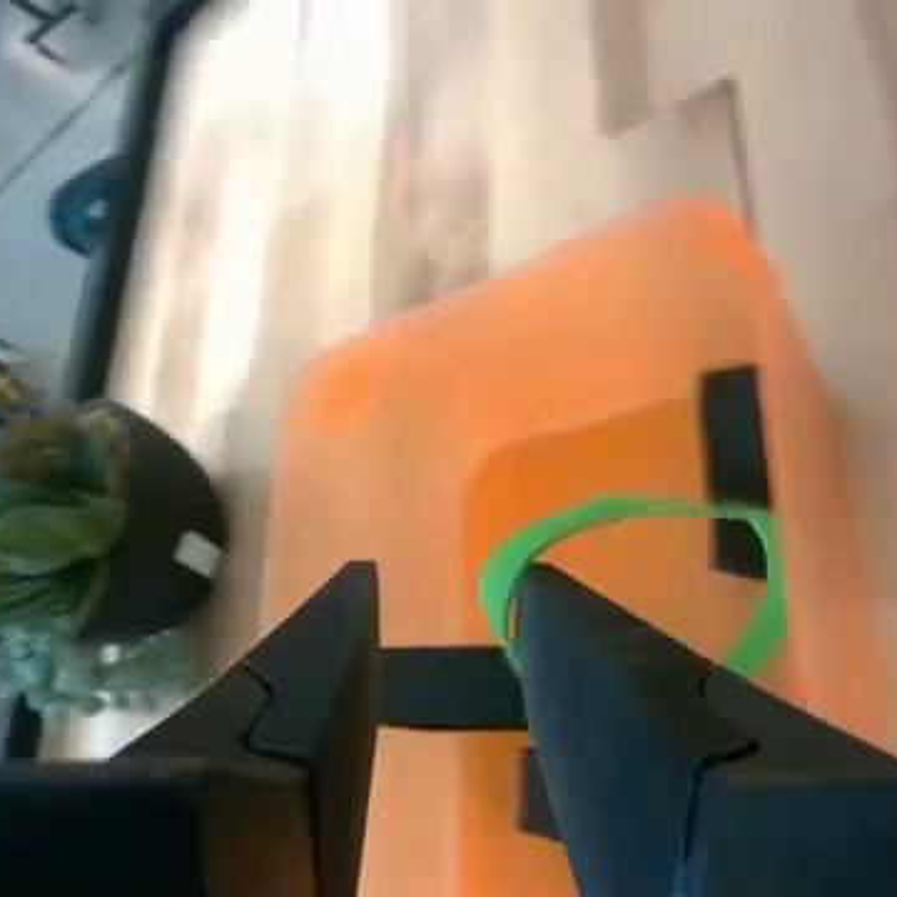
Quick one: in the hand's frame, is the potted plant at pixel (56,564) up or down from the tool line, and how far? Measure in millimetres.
down: 70

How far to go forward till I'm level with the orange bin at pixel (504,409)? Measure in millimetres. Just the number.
128

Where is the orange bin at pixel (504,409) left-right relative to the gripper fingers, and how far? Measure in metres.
right: 0.03

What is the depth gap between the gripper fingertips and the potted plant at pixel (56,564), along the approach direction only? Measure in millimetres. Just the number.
142

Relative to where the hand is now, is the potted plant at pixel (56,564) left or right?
left

